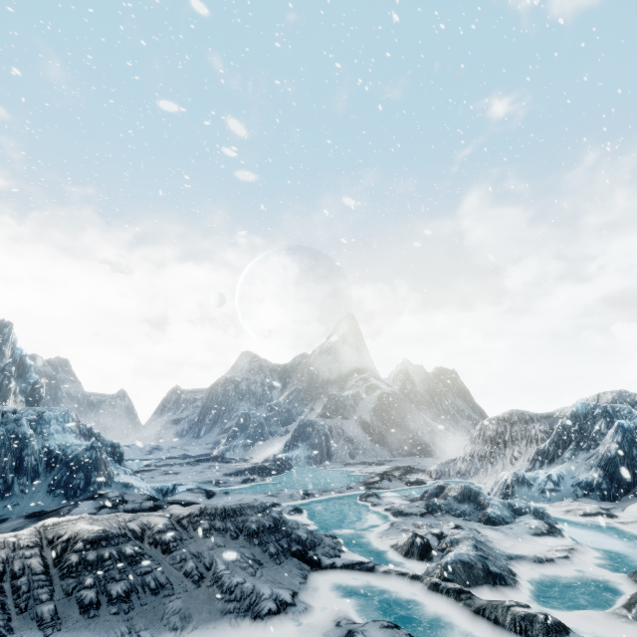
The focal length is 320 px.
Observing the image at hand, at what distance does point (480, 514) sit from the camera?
1273 cm

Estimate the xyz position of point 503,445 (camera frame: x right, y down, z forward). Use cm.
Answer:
(1465, 1007, 2527)

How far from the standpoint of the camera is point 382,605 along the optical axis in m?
7.04

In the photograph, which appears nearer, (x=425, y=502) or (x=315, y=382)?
(x=425, y=502)

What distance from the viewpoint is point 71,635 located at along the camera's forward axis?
5340 millimetres

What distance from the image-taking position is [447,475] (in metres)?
25.2

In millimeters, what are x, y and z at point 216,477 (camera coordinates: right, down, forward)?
(-8929, 13894, 27875)

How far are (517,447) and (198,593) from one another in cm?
2527

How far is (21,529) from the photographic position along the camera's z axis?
1182cm

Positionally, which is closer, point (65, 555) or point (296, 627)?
point (296, 627)

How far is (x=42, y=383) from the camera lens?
33.3 metres

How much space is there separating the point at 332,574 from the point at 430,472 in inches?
812

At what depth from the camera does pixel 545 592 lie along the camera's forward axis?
7531mm

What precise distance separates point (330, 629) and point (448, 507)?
9731 millimetres

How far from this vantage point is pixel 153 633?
5684 mm

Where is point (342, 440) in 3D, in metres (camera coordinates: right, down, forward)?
(3.49, 17.44, 45.56)

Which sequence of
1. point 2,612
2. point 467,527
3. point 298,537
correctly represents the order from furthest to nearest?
1. point 467,527
2. point 298,537
3. point 2,612

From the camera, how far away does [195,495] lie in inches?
664

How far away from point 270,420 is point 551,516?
1907 inches

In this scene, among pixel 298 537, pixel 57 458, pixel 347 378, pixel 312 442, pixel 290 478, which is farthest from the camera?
pixel 347 378

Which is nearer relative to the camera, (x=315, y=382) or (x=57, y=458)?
(x=57, y=458)

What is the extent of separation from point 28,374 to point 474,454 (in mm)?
43757

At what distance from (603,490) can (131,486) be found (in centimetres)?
2431
